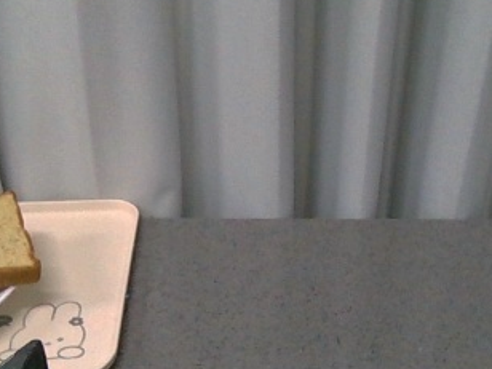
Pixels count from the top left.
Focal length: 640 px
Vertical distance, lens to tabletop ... 13.7 inches
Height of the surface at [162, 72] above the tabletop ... 6.6 inches
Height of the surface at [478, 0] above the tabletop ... 9.2 inches
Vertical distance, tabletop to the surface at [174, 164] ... 2.6 inches
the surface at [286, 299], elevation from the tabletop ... 0.0 inches
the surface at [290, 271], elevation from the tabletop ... 0.0 inches
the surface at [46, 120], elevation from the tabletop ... 4.7 inches
